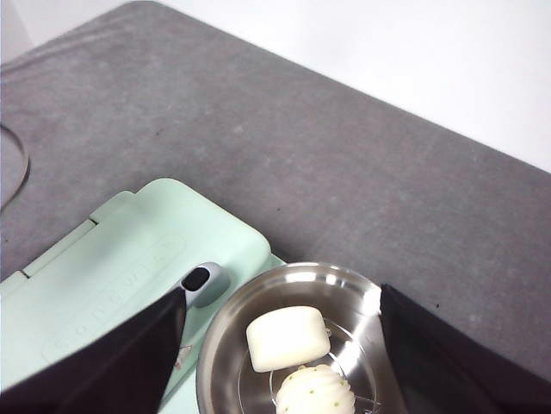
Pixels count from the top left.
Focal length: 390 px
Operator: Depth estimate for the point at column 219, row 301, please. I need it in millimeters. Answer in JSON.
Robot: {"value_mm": 343}
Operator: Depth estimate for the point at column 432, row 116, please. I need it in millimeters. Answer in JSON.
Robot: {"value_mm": 625}
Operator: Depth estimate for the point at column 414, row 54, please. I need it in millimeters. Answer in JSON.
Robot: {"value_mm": 576}
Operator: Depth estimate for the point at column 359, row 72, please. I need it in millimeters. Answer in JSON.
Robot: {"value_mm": 653}
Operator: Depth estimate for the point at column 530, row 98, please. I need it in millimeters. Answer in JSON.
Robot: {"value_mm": 517}
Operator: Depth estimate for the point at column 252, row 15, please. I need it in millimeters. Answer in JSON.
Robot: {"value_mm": 711}
